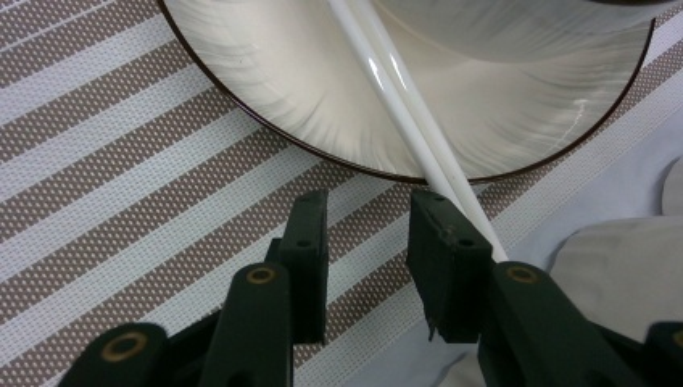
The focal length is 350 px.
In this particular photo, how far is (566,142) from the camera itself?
0.114m

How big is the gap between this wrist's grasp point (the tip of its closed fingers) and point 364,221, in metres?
0.021

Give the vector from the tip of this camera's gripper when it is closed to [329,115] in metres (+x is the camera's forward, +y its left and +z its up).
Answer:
(0.011, 0.014, 0.034)

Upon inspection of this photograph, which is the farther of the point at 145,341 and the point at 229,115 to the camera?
the point at 229,115

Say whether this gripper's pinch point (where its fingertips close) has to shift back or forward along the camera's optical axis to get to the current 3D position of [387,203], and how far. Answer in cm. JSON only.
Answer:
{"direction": "forward", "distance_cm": 2.3}

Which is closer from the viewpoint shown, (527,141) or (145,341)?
(145,341)

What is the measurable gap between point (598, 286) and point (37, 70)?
205mm

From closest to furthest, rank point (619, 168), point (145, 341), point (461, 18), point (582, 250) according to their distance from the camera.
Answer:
point (145, 341), point (461, 18), point (582, 250), point (619, 168)

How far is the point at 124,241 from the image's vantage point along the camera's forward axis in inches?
4.64

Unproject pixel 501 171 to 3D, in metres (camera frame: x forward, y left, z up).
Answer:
(0.109, -0.051, 0.007)

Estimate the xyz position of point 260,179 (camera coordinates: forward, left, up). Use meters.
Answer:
(0.128, 0.029, 0.005)

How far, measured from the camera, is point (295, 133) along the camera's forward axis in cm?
10.3

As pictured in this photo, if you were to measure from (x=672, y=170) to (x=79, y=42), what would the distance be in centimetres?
24.7

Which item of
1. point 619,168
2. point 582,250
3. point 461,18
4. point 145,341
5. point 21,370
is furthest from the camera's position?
point 619,168

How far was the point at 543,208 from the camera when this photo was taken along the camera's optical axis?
146mm

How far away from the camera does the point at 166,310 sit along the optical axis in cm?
11.7

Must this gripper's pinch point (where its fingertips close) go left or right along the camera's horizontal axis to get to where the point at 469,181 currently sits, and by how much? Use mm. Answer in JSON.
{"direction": "right", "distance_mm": 24}

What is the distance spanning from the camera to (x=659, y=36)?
0.168 m

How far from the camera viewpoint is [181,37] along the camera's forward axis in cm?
9.8

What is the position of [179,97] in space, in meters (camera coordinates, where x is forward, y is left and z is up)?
(0.127, 0.059, 0.035)

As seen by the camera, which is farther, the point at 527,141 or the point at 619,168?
the point at 619,168

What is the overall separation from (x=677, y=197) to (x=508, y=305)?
0.482 feet

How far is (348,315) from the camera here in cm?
12.7

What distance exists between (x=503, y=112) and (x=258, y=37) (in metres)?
0.096

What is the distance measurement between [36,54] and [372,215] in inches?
5.19

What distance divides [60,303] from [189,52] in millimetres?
91

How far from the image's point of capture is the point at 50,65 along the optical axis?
4.75 inches
